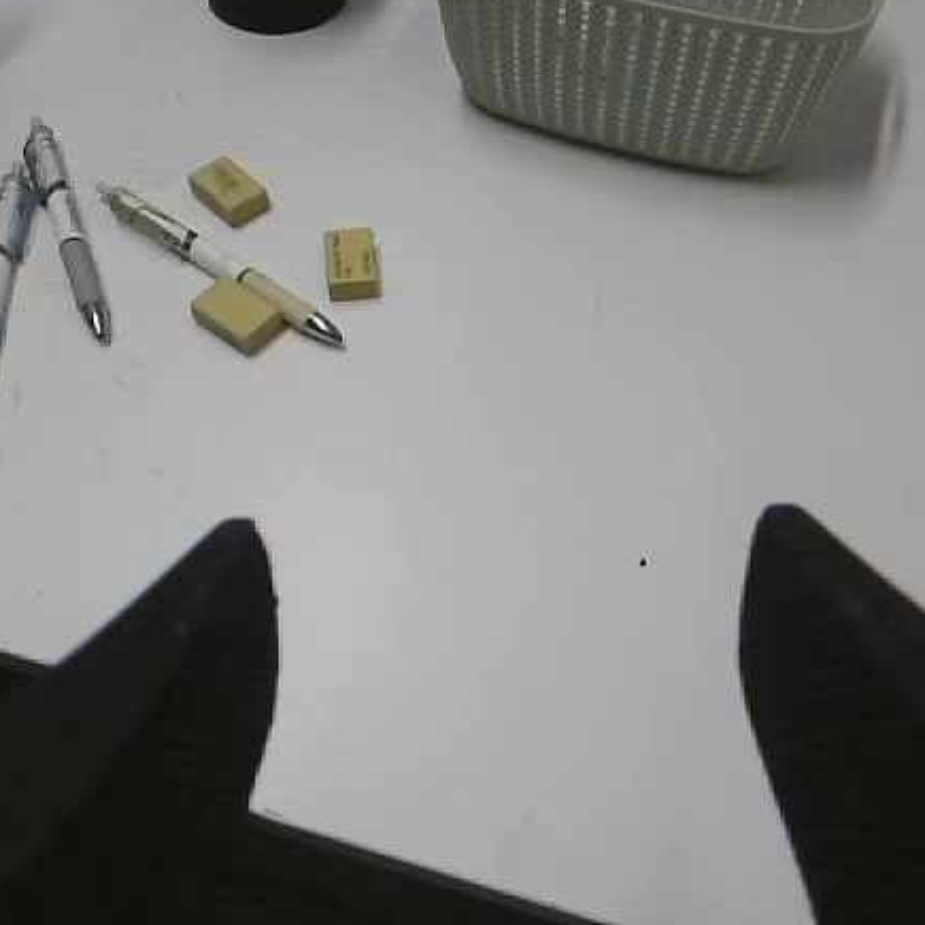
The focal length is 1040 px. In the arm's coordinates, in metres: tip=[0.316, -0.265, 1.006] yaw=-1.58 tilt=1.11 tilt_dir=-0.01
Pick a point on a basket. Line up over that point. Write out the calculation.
Basket: pixel (679, 32)
Spot straight below the gripper: below the picture
Gap right in the picture ≈ 0.076 m
Gap up in the picture ≈ 0.331 m
Picture right, in the arm's axes = (cos(yaw), sin(yaw)) = (cos(-1.58), sin(-1.58)) = (-0.009, -1.000)
Picture up, in the arm's axes = (-sin(yaw), cos(yaw)) = (1.000, -0.009)
Move = gap right * picture right + gap up * picture up = 0.076 * (-0.009, -1.000) + 0.331 * (1.000, -0.009) = (0.330, -0.079) m
Goal = tip + move = (0.316, -0.265) + (0.330, -0.079) = (0.646, -0.344) m
Length of the move = sqrt(0.330^2 + (-0.079)^2) = 0.339 m
Lined up before moving (within 0.02 m)? 0.339 >= 0.02, so no
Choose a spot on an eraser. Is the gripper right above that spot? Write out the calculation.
Eraser: pixel (220, 181)
Spot straight below the gripper: below the picture
Gap right in the picture ≈ -0.127 m
Gap up in the picture ≈ 0.314 m
Picture right, in the arm's axes = (cos(yaw), sin(yaw)) = (cos(-1.58), sin(-1.58)) = (-0.009, -1.000)
Picture up, in the arm's axes = (-sin(yaw), cos(yaw)) = (1.000, -0.009)
Move = gap right * picture right + gap up * picture up = -0.127 * (-0.009, -1.000) + 0.314 * (1.000, -0.009) = (0.315, 0.124) m
Goal = tip + move = (0.316, -0.265) + (0.315, 0.124) = (0.631, -0.141) m
Length of the move = sqrt(0.315^2 + 0.124^2) = 0.339 m
Lined up (within 0.02 m)? 0.339 >= 0.02, so no
